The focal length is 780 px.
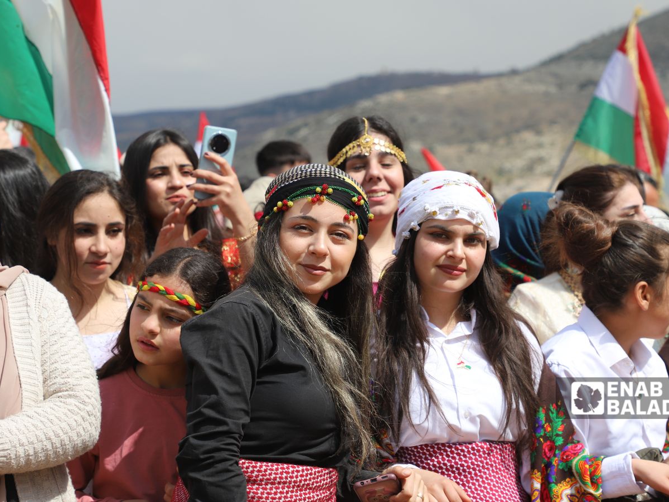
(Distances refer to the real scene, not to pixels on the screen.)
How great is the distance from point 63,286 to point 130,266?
356 millimetres

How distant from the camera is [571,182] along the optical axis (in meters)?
4.02

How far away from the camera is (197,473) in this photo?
2109 millimetres

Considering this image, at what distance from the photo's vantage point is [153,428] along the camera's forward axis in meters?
2.76

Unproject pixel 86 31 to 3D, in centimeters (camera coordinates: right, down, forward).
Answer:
(-139, -123, 442)

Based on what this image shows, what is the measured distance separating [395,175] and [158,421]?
1.69 m

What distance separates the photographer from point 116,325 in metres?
3.46

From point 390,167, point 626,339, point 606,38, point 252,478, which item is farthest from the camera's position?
point 606,38

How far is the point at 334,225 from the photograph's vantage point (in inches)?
98.6

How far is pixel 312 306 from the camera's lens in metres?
2.49

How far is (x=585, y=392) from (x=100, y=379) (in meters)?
1.81

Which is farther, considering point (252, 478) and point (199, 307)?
point (199, 307)

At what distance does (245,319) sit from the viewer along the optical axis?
2.27m

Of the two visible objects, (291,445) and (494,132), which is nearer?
(291,445)

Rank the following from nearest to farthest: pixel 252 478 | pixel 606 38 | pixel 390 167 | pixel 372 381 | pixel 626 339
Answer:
1. pixel 252 478
2. pixel 372 381
3. pixel 626 339
4. pixel 390 167
5. pixel 606 38

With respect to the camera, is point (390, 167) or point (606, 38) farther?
point (606, 38)

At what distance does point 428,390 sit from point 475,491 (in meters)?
0.36

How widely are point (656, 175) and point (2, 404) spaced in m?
7.20

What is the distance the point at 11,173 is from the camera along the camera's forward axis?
3.83 metres

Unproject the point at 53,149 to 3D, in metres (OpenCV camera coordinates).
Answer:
(-1.64, -0.59, 4.61)

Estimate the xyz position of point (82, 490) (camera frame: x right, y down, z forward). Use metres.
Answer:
(-0.87, 0.83, 2.73)

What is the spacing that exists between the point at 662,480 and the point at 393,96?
171ft

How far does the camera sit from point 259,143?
44.5 metres
